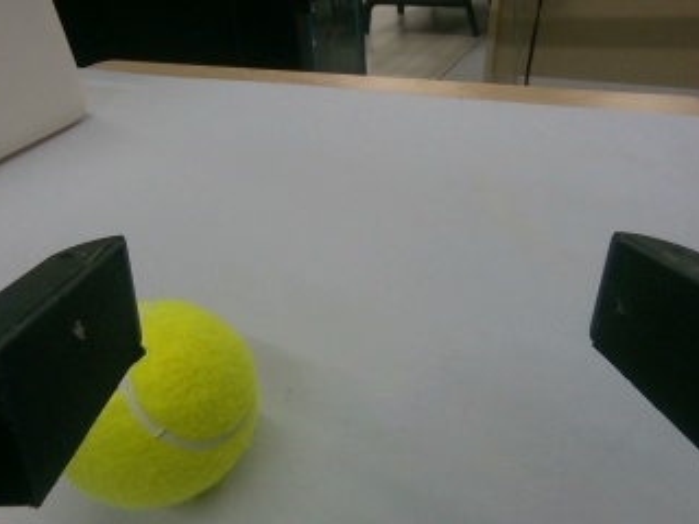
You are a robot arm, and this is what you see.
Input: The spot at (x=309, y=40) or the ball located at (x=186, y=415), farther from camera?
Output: the spot at (x=309, y=40)
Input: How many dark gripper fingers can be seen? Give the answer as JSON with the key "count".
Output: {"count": 2}
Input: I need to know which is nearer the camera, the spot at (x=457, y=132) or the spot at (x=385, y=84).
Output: the spot at (x=457, y=132)
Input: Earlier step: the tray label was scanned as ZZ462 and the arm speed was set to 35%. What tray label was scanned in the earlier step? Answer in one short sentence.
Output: The scanned tray label was ZZ462.
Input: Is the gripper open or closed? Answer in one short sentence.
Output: The gripper is open.
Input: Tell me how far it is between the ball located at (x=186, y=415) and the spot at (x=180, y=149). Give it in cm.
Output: approx. 31.4 centimeters
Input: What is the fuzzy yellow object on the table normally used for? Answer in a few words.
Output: Playing tennis
